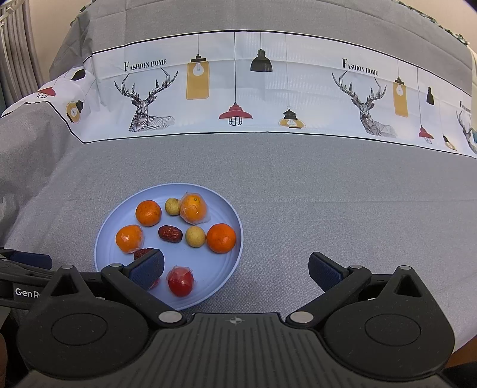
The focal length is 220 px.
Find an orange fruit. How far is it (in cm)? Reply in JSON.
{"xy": [221, 236], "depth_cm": 25.9}
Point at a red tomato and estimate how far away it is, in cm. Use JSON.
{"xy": [179, 276], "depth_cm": 22.3}
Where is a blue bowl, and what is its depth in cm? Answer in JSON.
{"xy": [212, 270], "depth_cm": 25.6}
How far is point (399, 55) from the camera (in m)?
0.453
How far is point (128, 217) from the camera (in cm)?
30.5
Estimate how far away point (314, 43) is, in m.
0.470
